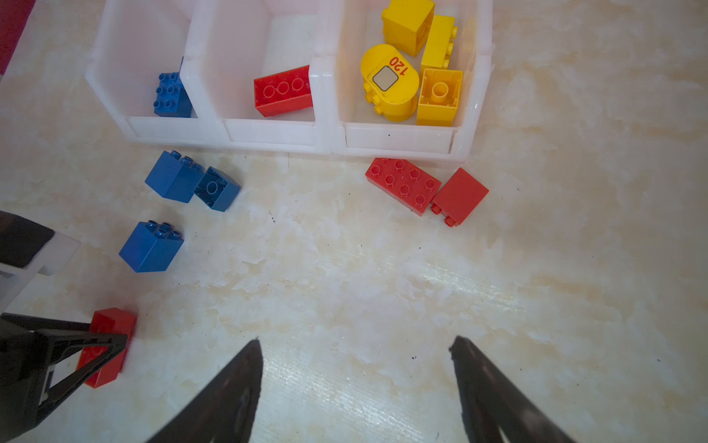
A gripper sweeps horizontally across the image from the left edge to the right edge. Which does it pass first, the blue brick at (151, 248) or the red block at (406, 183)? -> the blue brick
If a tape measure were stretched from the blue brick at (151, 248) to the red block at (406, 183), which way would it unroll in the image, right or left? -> right
